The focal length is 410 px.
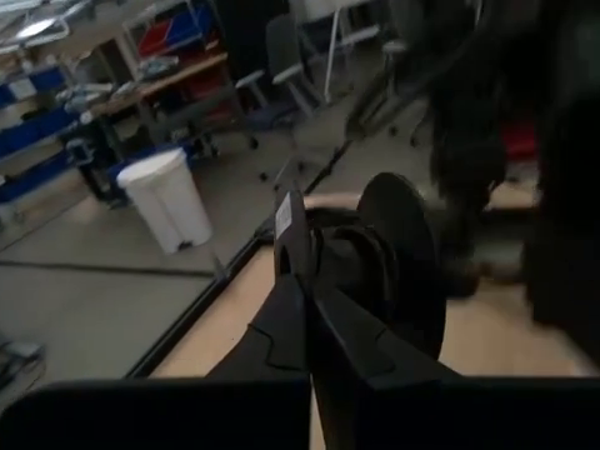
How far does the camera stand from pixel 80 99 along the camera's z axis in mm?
3522

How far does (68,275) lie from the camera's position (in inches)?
116.58

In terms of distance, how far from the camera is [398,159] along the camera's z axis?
9.534 feet

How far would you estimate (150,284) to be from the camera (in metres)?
2.446

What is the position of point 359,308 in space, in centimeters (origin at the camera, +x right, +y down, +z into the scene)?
(1.2, 1.7, 8.5)

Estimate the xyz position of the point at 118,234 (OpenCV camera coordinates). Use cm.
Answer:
(-156.4, 8.1, 337.5)

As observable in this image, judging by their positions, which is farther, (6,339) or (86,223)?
(86,223)

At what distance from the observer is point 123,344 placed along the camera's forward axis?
6.500 ft

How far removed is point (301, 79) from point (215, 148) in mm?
1968

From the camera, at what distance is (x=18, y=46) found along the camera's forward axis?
490.7 centimetres

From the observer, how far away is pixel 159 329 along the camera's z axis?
2.006 m

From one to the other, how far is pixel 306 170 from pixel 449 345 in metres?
2.841

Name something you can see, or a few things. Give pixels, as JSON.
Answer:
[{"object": "dark round coil", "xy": [400, 281]}]

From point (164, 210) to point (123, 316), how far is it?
0.721 metres

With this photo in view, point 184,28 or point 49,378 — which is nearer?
point 49,378

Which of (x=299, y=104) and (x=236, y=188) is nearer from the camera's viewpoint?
(x=299, y=104)

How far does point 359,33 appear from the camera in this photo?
4.759 m

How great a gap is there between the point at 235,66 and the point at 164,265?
224.3 cm
